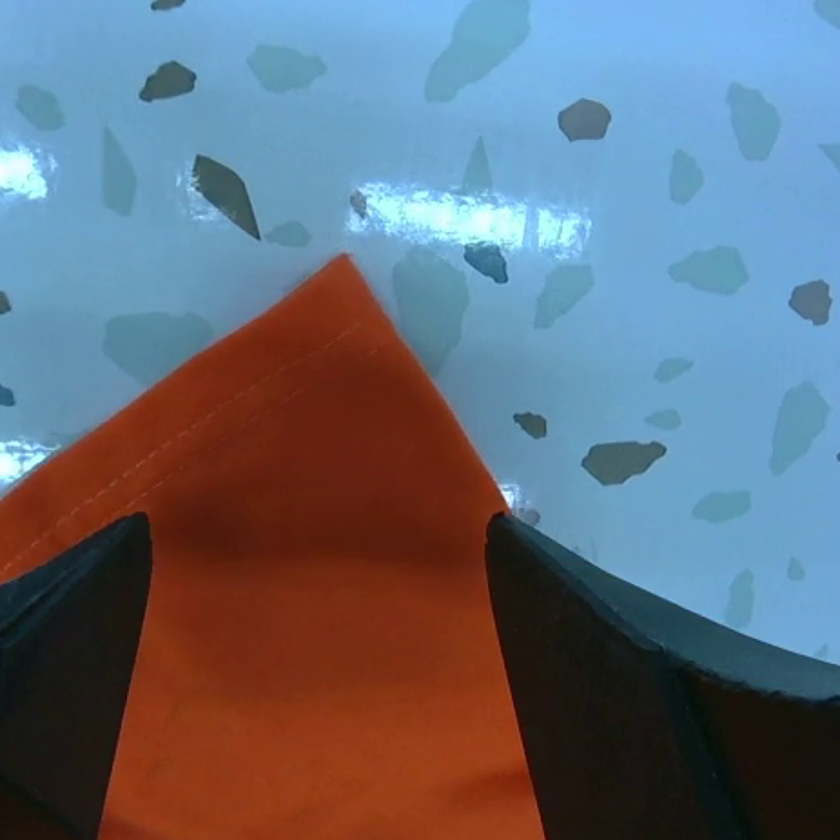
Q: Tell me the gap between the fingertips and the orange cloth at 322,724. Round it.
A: 2 inches.
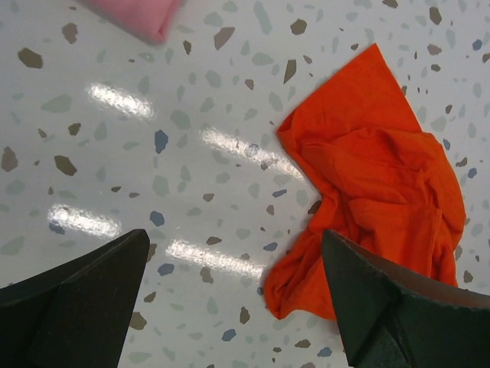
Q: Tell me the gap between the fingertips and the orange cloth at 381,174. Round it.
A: 9 inches.
